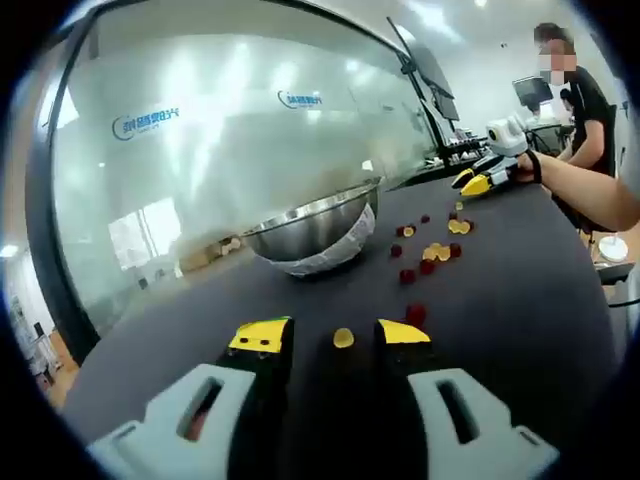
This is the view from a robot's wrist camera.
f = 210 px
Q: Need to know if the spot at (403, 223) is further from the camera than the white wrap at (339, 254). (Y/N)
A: Y
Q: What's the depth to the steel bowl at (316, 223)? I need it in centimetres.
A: 21.8 cm
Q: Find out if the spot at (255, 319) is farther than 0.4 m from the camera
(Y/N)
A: N
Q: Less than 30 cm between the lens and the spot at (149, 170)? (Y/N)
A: N
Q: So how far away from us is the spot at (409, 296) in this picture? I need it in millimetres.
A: 163 mm
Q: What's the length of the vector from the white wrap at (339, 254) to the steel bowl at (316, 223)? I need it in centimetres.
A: 5.2 cm
